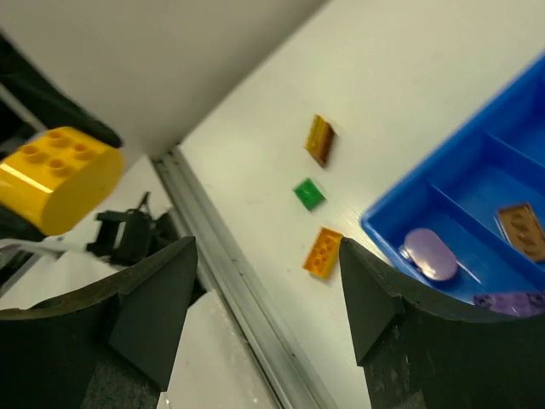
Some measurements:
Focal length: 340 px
A sideways reach starts at the green lego @ (307, 192) and ends at the brown lego @ (523, 230). Which image direction is that, left or right?
right
If the brown lego @ (523, 230) were moved to the opposite side of the gripper, would it then be to the left of the gripper from the camera's view?
yes
Which side of centre, left or right, is the only one the part of the blue tray @ (487, 169) is present in?
right
